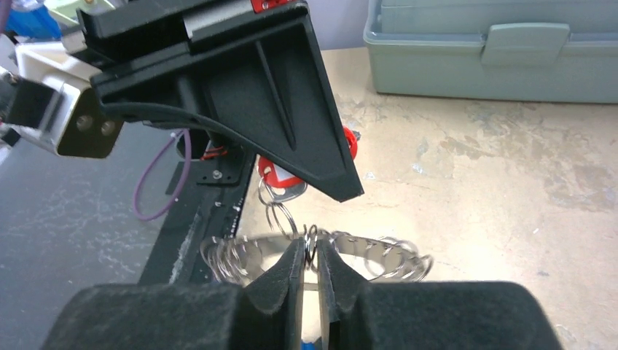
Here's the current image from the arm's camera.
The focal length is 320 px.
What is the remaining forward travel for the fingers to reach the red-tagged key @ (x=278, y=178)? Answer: 22 millimetres
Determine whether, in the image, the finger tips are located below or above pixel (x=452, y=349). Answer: above
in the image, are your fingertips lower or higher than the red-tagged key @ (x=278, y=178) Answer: lower
